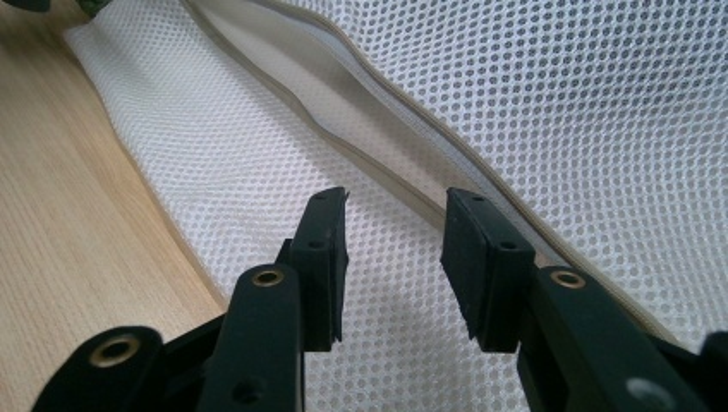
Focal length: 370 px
<question>does the surface at (503, 122) exceed 8 inches in distance from the camera</question>
<answer>no</answer>
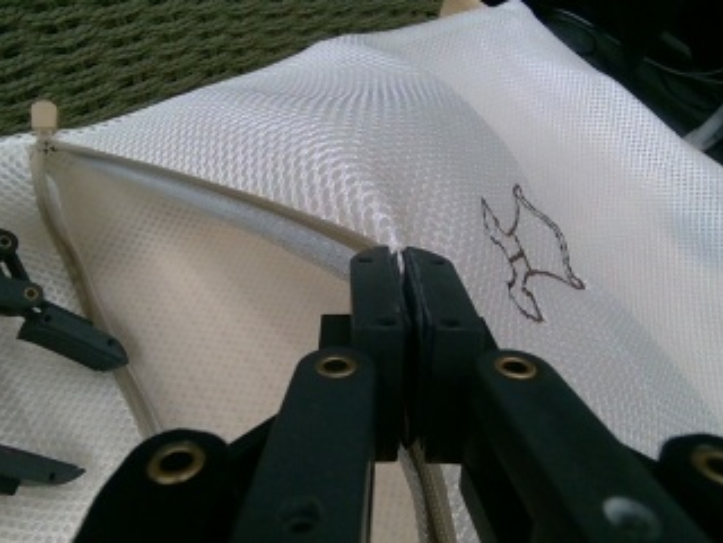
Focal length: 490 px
<question>does the surface at (622, 136) exceed 6 inches in distance from the camera</question>
<answer>yes</answer>
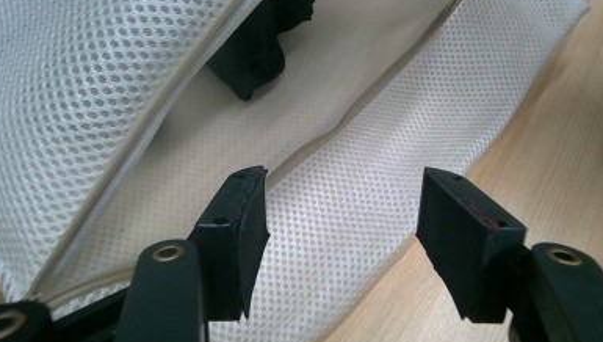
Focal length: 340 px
<question>does the surface at (309, 83) exceed 5.3 inches in distance from the camera</question>
<answer>yes</answer>
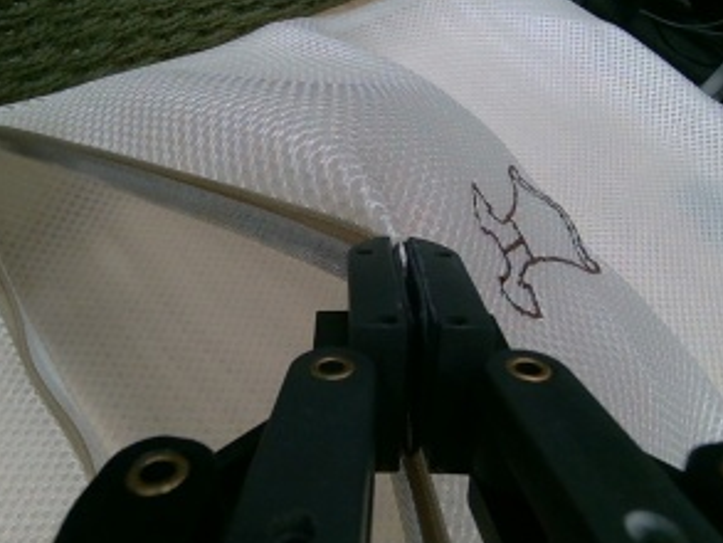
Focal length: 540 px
<question>does the surface at (667, 208) exceed 6.4 inches in distance from the camera</question>
<answer>yes</answer>
